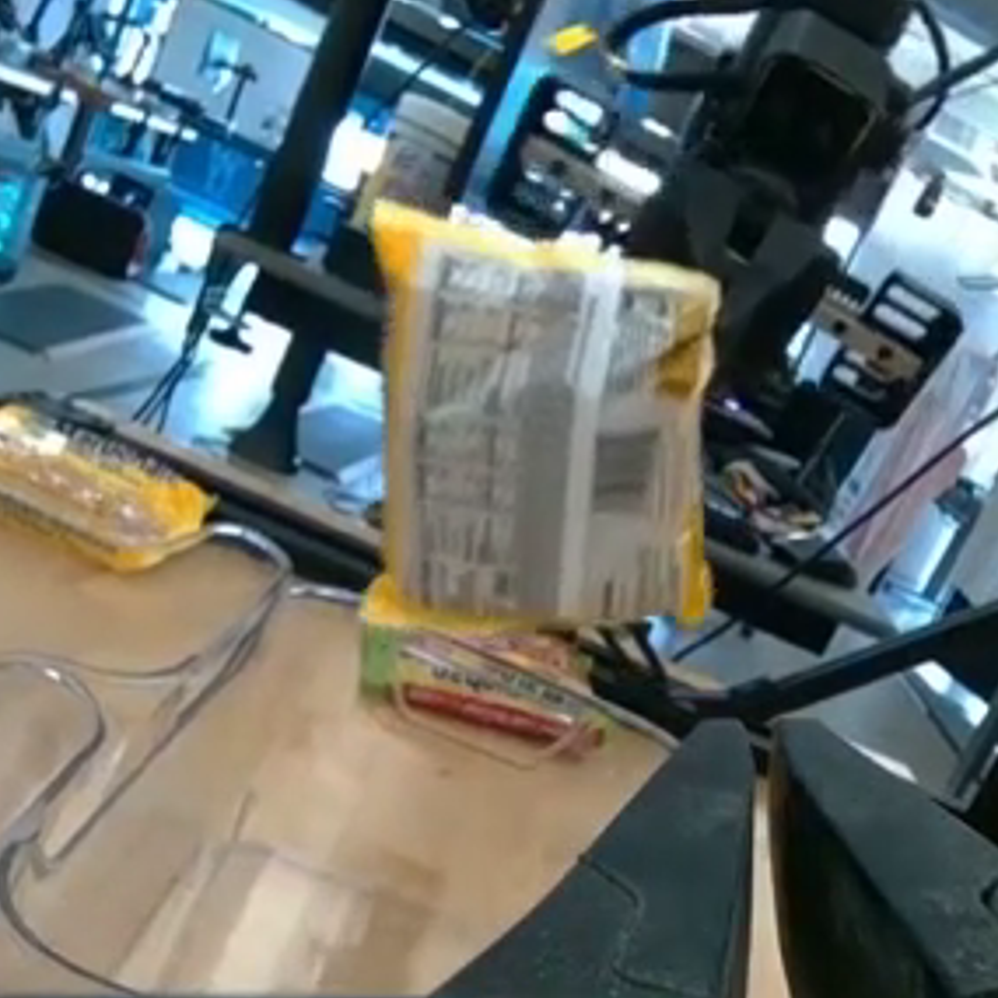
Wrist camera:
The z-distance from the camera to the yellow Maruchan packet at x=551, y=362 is 33.7 cm.
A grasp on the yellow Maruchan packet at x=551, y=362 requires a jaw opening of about 9.5 cm.
